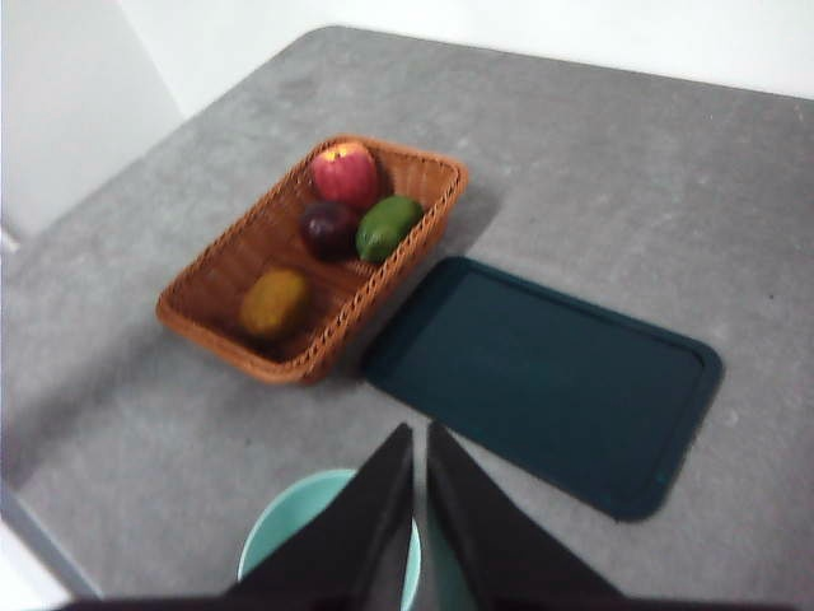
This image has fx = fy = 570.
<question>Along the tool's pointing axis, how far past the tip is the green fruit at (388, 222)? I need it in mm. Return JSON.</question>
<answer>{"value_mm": 431}</answer>
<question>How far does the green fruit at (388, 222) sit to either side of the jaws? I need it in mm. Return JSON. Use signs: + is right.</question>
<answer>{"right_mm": -27}</answer>
